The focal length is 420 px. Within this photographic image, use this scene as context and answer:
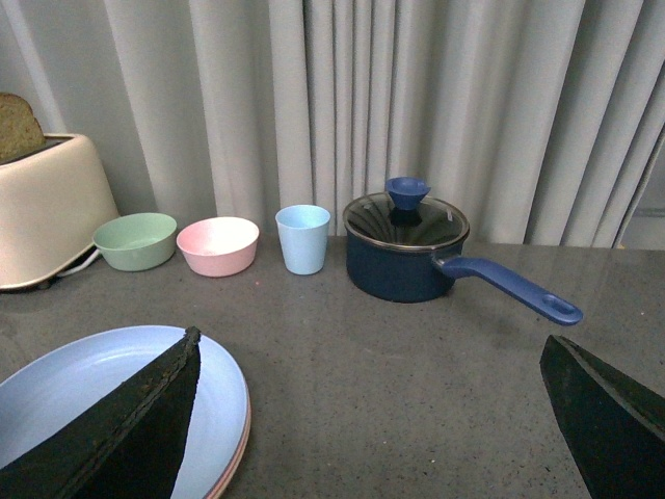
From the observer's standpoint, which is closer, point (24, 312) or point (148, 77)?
point (24, 312)

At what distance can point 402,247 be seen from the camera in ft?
1.675

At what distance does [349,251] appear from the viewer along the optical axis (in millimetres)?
590

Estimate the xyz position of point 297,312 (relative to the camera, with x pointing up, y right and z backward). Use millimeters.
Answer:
(-75, -46, -540)

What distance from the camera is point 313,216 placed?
2.137 feet

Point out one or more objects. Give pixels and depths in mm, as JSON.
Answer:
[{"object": "blue plate", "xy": [82, 385], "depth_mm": 406}]

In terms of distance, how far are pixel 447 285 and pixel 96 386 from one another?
431mm

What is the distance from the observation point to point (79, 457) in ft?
0.203

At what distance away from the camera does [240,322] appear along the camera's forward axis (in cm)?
52.2

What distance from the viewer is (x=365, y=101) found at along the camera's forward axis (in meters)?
0.608

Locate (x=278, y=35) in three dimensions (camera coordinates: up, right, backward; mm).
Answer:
(294, -72, -553)

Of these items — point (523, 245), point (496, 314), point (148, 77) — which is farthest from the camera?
point (523, 245)

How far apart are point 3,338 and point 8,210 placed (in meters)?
0.159

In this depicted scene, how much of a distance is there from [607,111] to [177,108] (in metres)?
0.644

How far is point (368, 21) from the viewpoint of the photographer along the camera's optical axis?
548 mm

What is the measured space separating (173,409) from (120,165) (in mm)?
732

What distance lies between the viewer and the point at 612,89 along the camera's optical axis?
56.7 centimetres
